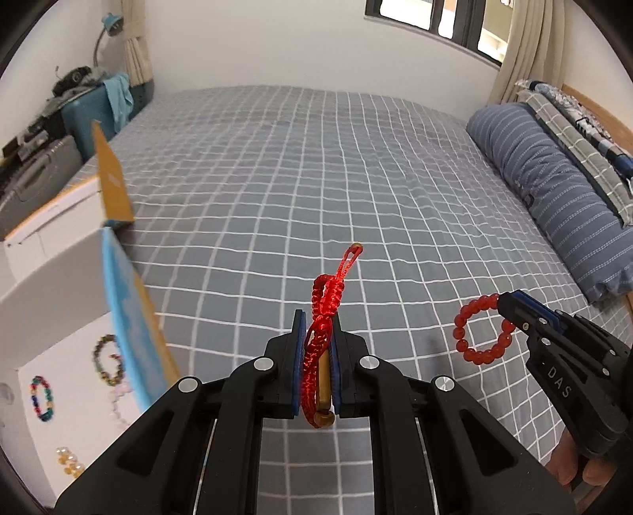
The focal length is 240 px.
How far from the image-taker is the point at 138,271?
0.281m

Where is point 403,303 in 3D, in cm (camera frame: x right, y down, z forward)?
(11.4, 5.5, 29.5)

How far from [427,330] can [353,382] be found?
0.788 ft

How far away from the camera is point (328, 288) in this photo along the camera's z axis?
0.123m

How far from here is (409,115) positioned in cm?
79.3

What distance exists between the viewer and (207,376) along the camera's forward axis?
0.212 m

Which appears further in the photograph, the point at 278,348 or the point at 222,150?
the point at 222,150

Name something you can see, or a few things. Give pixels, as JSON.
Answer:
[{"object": "dark bead bracelet", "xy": [107, 361]}, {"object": "red cord bracelet", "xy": [325, 317]}]

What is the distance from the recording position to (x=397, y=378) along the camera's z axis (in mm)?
66

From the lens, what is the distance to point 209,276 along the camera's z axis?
291mm

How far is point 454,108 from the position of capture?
33.98 inches

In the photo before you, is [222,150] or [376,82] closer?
[222,150]

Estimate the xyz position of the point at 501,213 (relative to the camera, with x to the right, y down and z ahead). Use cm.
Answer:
(50.3, -12.6, 50.5)

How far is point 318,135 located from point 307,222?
399 millimetres

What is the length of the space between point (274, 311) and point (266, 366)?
20.4cm

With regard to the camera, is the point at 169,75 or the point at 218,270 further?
the point at 169,75

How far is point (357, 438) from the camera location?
189mm

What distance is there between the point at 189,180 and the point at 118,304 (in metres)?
0.395
